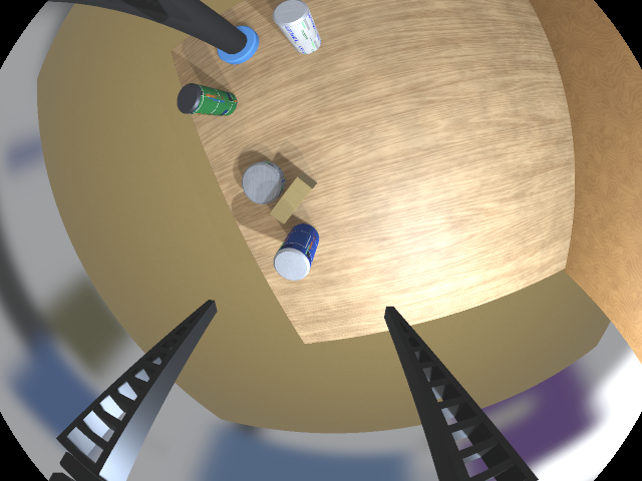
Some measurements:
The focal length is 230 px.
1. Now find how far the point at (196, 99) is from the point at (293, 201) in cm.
24.9 cm.
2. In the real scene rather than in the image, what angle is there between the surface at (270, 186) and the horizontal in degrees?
0°.
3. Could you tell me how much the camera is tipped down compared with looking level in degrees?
63°.
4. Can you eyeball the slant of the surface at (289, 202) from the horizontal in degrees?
0°.
